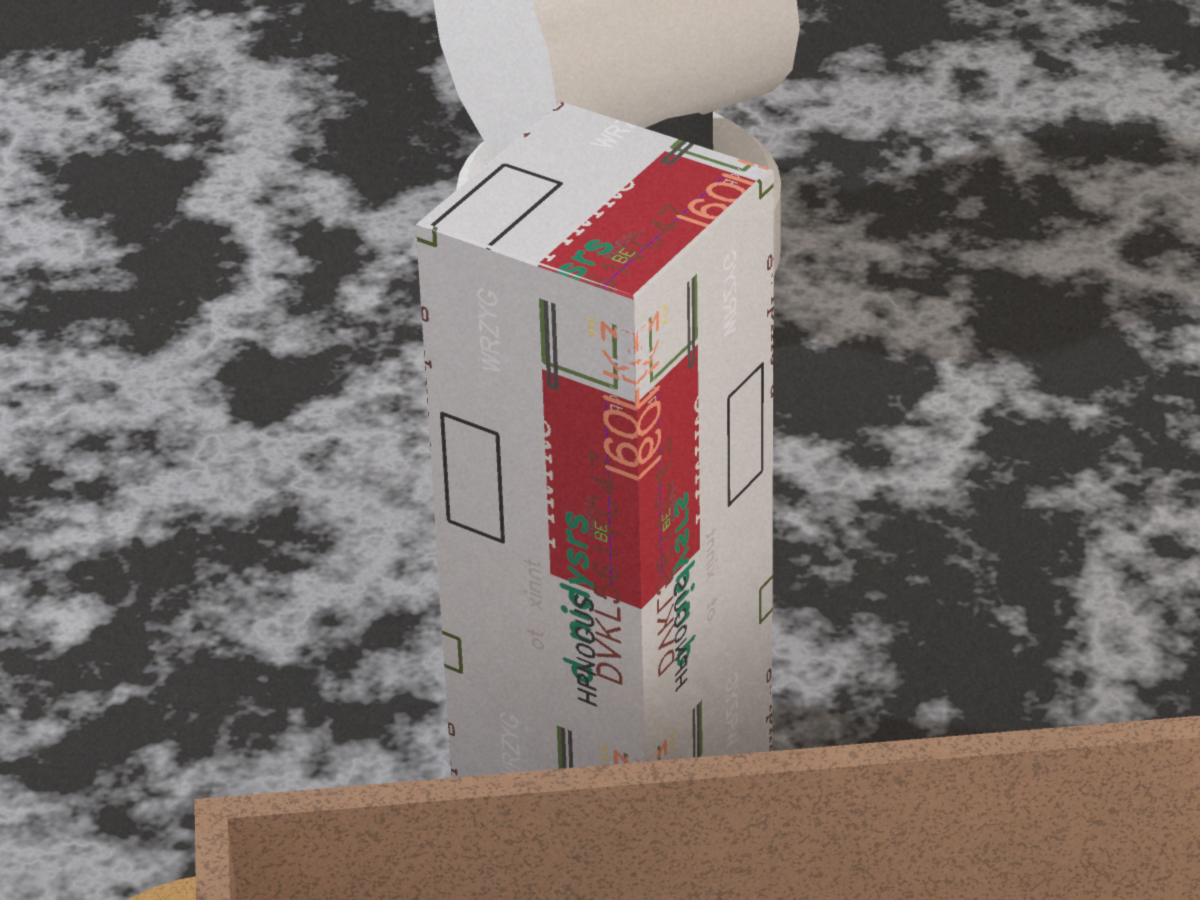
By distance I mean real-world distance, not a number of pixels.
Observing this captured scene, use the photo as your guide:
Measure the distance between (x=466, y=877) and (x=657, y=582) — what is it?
111mm

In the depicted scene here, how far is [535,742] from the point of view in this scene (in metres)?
1.09

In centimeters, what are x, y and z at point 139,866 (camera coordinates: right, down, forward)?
(-13.3, 12.1, 111.2)

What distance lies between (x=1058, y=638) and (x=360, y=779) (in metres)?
0.22

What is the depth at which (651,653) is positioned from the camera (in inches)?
41.34

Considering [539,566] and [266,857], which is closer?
[266,857]

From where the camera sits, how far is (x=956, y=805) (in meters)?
0.97

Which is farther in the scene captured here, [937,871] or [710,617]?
[710,617]

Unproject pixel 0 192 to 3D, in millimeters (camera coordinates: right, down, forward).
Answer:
(-218, -94, 1398)

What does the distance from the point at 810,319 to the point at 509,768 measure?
10.83 inches

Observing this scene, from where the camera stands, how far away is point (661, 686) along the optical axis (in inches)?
41.84

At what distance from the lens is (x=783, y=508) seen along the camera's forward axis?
123.9 centimetres

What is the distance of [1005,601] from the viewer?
1.20 metres

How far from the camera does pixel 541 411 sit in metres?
1.02

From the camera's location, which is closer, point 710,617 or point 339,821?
point 339,821

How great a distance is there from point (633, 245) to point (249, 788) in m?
0.24

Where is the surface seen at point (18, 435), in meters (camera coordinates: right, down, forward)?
(-0.194, -0.005, 1.280)

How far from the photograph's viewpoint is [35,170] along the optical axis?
4.623 ft

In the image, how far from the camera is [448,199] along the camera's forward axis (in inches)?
39.82

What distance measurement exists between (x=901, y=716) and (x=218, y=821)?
0.28m

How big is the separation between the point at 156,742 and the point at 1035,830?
301 millimetres
